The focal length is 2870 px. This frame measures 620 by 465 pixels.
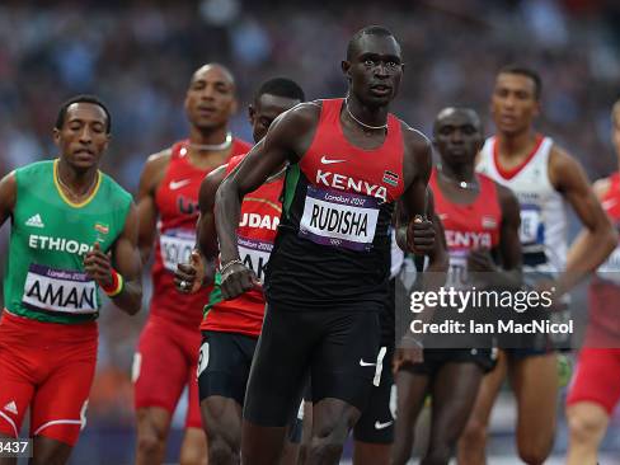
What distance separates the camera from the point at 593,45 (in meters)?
53.1

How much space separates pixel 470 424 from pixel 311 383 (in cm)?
642

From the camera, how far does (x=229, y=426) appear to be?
1592 cm

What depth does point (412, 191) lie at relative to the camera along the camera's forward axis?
48.5 ft

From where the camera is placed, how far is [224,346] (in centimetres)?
1630

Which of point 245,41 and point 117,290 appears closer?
point 117,290

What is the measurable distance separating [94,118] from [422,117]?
27397 millimetres

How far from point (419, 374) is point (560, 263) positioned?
3037 millimetres

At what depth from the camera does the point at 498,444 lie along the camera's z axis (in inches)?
1199

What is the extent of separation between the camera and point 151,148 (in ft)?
132

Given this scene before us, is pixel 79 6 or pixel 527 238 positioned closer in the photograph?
pixel 527 238

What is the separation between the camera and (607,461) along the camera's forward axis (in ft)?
101

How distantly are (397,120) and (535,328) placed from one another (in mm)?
5803

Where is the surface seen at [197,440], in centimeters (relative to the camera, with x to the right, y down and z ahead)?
(-76, 140, 1933)

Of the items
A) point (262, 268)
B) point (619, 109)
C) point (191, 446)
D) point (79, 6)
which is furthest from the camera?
point (79, 6)

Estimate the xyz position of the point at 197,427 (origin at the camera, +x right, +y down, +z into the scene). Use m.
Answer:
(-0.75, 1.31, 19.27)

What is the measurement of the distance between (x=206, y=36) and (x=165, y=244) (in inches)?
994

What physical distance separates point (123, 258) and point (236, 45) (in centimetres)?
2816

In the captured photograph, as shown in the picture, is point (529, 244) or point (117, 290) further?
point (529, 244)

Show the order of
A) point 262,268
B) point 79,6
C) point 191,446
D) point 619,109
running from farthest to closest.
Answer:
point 79,6, point 619,109, point 191,446, point 262,268

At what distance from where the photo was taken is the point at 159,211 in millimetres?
20303

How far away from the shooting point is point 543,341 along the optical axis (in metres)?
20.6

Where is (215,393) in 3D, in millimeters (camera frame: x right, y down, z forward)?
(-529, 899, 16066)
